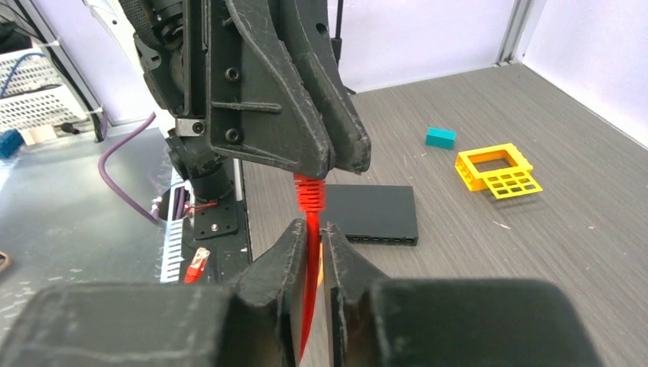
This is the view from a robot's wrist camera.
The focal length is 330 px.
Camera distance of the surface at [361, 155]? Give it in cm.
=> Around 12.5 cm.
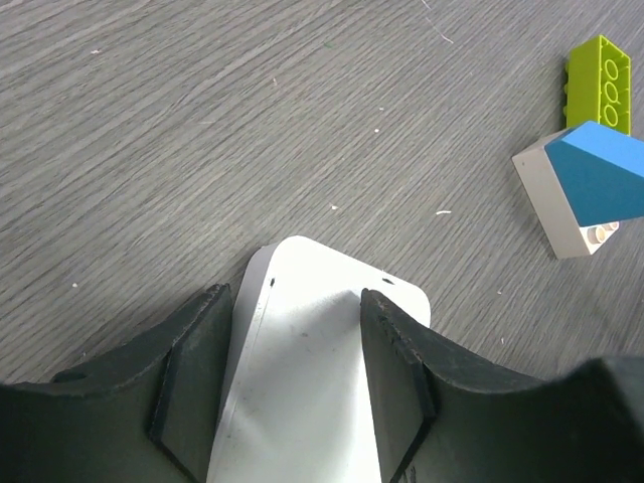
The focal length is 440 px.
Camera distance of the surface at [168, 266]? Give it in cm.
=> Around 14.3 cm.
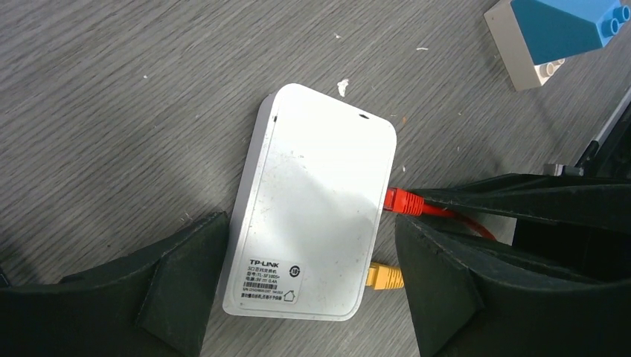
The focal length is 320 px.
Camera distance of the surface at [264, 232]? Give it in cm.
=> Around 13.5 cm.
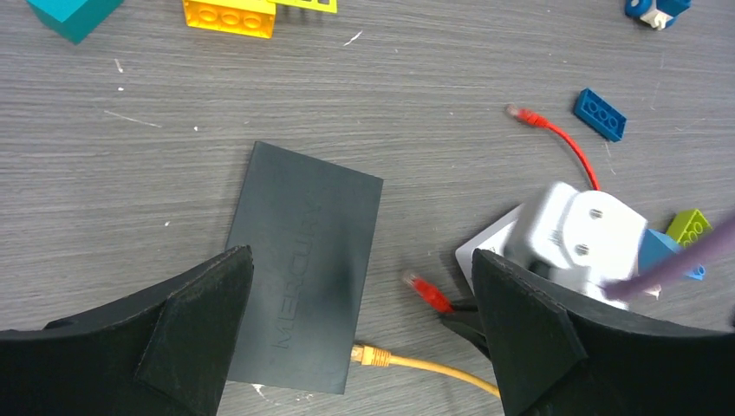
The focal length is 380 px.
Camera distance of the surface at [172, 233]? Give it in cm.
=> Around 25.6 cm.
